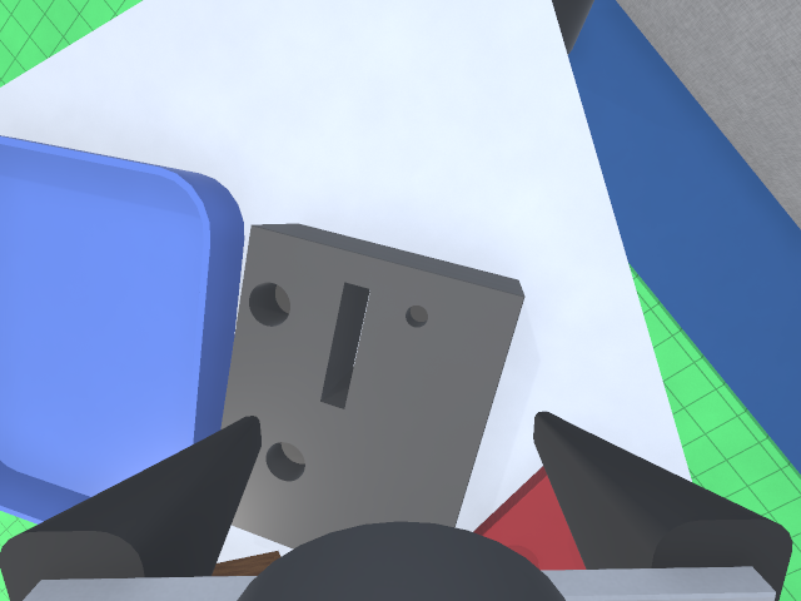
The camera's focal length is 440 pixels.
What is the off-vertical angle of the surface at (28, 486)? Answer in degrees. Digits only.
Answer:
0
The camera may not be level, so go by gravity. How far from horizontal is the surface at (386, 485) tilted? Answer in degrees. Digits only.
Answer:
0
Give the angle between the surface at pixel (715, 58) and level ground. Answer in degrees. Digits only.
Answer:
90
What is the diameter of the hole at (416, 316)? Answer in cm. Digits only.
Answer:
1
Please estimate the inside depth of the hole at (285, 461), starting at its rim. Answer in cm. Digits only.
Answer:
2
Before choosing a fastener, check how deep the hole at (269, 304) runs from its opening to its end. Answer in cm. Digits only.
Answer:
3
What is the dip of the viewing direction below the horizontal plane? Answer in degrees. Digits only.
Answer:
74
